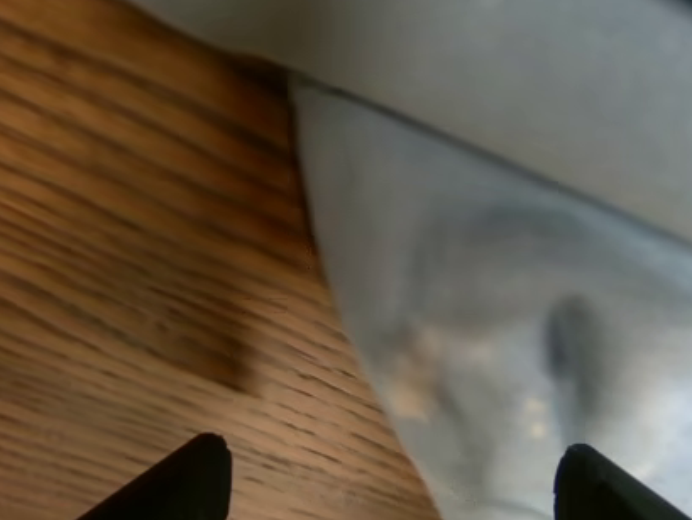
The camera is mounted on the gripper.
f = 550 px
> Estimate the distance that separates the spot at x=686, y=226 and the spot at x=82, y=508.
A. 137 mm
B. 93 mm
A.
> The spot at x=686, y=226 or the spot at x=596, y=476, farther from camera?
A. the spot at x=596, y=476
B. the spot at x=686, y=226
B.
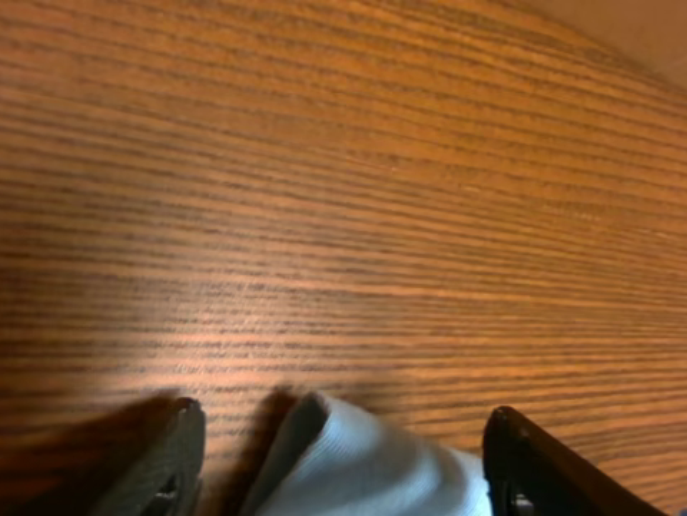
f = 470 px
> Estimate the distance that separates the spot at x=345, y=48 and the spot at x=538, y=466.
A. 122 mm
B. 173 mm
A.
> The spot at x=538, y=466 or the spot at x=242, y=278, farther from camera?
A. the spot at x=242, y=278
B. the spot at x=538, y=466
A.
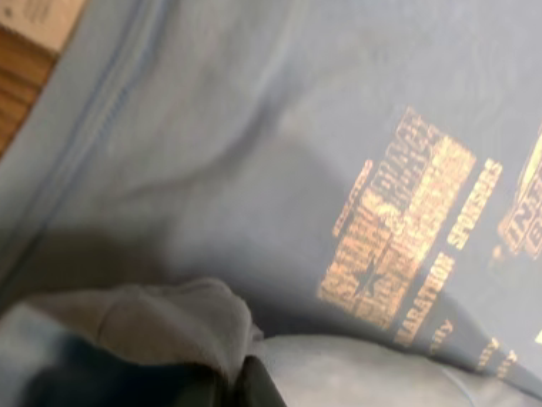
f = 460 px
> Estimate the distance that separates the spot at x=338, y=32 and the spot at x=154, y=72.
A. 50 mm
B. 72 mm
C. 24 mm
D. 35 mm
B.
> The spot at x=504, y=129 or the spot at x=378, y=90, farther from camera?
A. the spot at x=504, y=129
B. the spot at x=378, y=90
A.
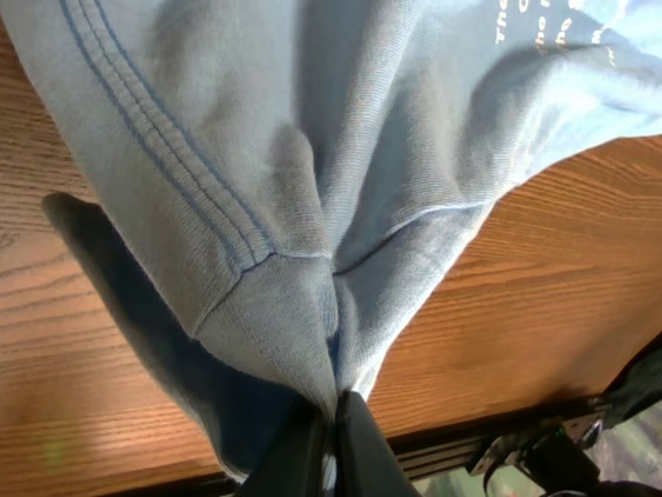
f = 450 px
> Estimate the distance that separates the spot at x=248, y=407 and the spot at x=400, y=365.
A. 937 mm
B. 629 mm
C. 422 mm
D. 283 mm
D.
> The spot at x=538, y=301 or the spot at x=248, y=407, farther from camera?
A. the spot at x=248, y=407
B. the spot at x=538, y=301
B.
